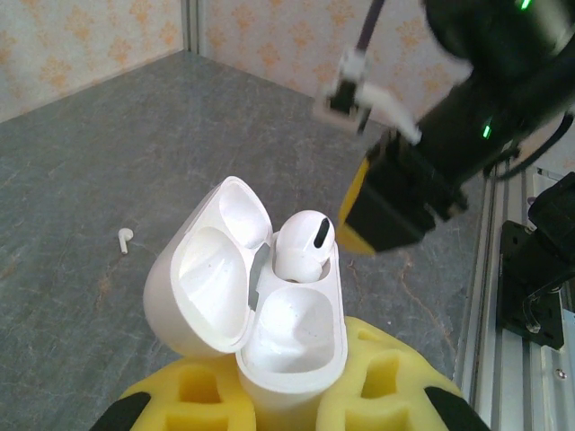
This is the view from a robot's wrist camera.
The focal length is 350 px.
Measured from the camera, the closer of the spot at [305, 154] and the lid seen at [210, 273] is the lid seen at [210, 273].
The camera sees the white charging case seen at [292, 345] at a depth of 73 millimeters.
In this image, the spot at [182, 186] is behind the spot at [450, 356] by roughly 123 millimeters.
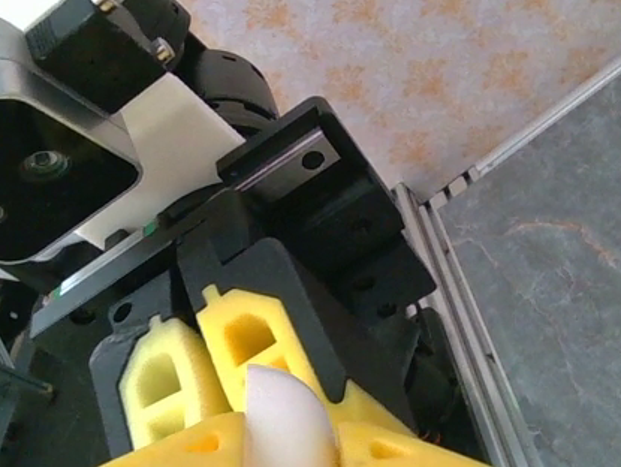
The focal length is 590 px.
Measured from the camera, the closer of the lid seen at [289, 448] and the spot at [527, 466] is the lid seen at [289, 448].
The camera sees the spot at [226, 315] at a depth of 128 millimeters.
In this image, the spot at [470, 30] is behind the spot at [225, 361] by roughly 522 millimeters.
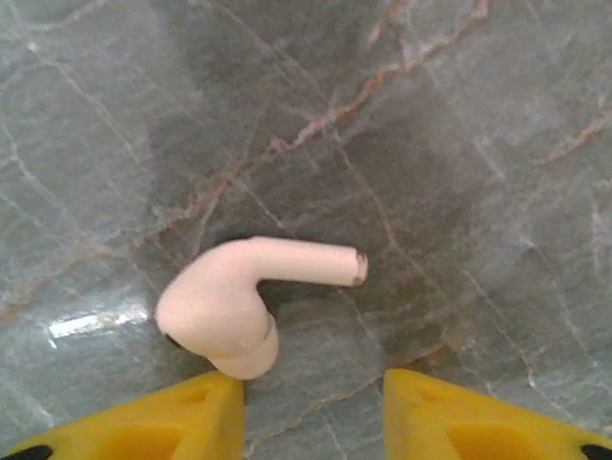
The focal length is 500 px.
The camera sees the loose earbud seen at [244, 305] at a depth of 78 millimeters.
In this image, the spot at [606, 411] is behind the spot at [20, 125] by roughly 27 millimeters.
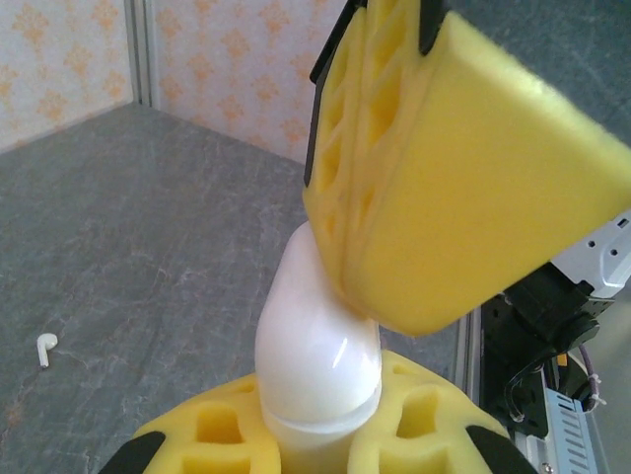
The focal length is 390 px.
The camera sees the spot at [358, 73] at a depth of 72 millimeters.
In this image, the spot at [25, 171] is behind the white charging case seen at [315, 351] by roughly 505 millimeters.
